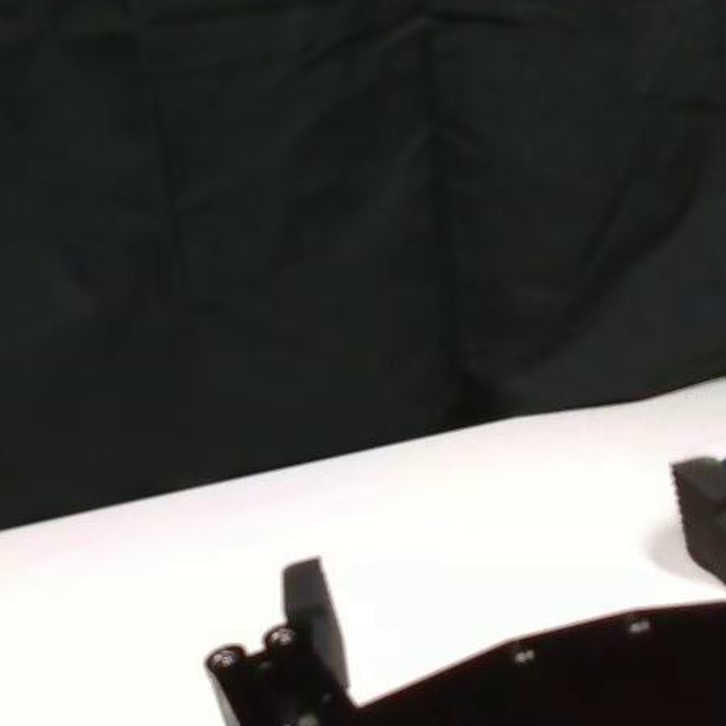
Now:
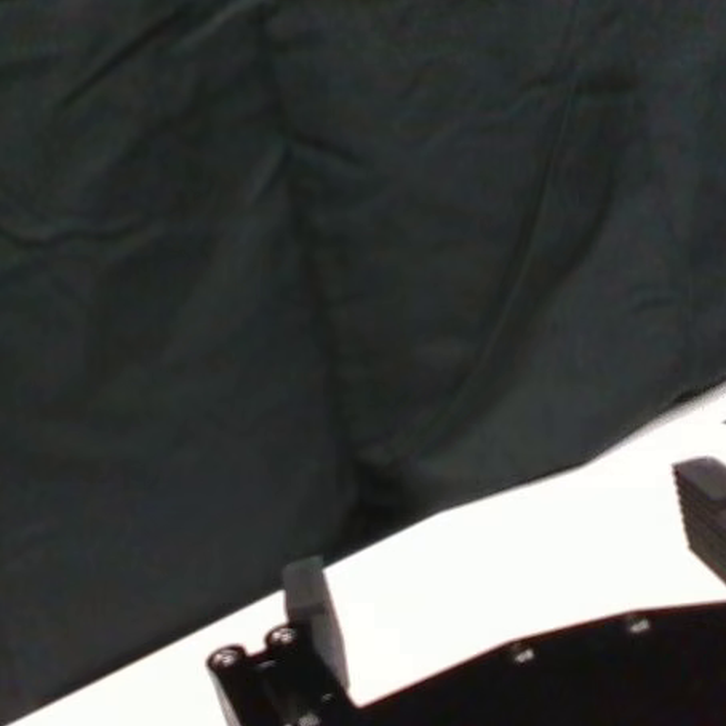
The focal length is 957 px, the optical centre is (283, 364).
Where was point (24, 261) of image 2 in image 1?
[241, 184]
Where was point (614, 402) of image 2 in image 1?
[674, 357]
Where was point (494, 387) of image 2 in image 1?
[573, 329]
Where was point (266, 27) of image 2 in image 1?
[429, 43]
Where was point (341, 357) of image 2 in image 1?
[456, 289]
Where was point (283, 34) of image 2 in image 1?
[441, 48]
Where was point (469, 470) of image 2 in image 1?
[544, 390]
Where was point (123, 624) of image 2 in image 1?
[271, 444]
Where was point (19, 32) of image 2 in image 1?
[260, 36]
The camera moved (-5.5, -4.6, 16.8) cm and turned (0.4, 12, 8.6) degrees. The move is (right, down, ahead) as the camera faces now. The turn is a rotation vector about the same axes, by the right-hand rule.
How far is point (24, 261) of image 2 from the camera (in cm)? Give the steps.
In image 1: (241, 184)
Lens distortion: small
Corrected for the turn = (241, 184) rotated by (-0.4, -12, -8.6) degrees = (9, 209)
Disparity in y = 209 - 261 = -52 px
Pixels from centre = 209 - 364 = -155 px
Depth = (focal length * move down - pixels from centre * move ahead) / disparity = (957 * (-4.6) - (-155) * 16.8) / (-52) = (-4402.2 - (-2604)) / (-52) = -1798.2 / (-52) = 34.6 cm
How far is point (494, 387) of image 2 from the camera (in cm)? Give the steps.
In image 1: (573, 329)
Lens distortion: small
Corrected for the turn = (573, 329) rotated by (-0.4, -12, -8.6) degrees = (357, 310)
Disparity in x = 357 - 494 = -137 px
Pixels from centre = 357 - 283 = 74 px
Depth = (focal length * move right - pixels from centre * move ahead) / disparity = (957 * (-5.5) - 74 * 16.8) / (-137) = (-5263.5 - 1243.2) / (-137) = -6506.7 / (-137) = 47.5 cm
